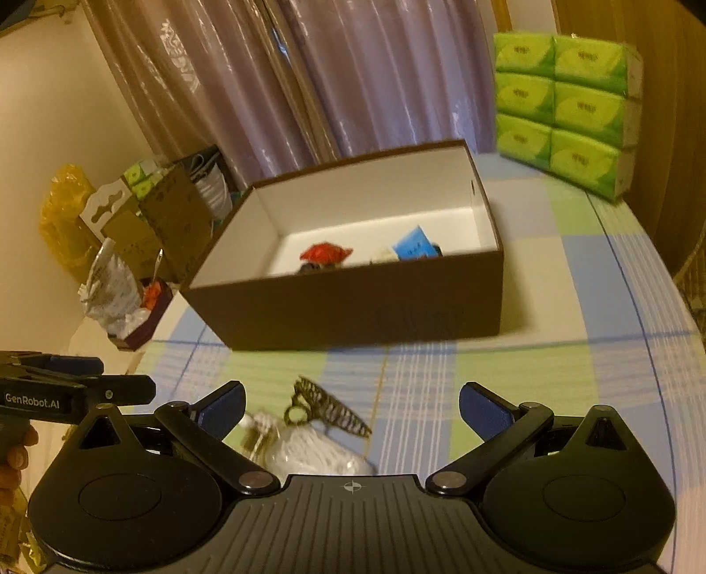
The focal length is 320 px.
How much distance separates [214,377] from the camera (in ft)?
1.335

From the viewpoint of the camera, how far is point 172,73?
120.3cm

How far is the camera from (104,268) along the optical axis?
3.141 ft

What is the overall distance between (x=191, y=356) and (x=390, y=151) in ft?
1.358

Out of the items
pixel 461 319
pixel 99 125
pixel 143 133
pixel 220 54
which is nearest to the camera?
pixel 461 319

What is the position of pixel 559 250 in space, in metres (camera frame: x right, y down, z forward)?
(0.272, -0.074, 0.370)

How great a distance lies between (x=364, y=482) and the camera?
58 millimetres

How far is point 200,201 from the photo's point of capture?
1.371 meters

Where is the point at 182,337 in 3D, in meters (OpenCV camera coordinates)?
(-0.273, 0.050, 0.482)

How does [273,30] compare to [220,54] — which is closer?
[273,30]

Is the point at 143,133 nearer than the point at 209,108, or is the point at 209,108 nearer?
the point at 209,108

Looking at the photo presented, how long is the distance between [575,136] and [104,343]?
1609mm

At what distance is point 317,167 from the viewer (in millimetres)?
465

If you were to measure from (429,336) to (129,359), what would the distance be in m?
1.067

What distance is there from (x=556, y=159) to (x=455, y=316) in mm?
377

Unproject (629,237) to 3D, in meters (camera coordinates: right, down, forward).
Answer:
(0.392, -0.098, 0.338)

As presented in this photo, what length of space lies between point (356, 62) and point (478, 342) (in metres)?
1.381

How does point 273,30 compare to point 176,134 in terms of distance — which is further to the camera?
point 176,134

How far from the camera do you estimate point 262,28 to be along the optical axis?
39.45 inches

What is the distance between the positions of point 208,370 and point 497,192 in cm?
52.5

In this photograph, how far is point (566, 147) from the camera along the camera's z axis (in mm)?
408

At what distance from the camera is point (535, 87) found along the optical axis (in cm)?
40.0

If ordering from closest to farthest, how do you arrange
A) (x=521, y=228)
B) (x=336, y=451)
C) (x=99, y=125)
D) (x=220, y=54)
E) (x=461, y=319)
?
(x=336, y=451) → (x=461, y=319) → (x=521, y=228) → (x=220, y=54) → (x=99, y=125)
